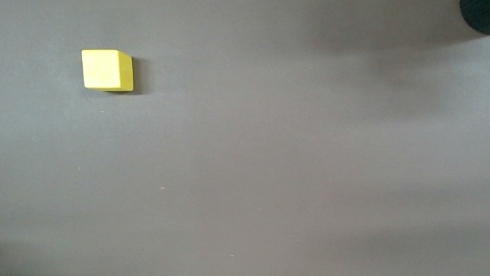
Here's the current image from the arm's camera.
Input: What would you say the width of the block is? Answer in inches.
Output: 2.6 inches.
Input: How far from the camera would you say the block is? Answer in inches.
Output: 18.3 inches.
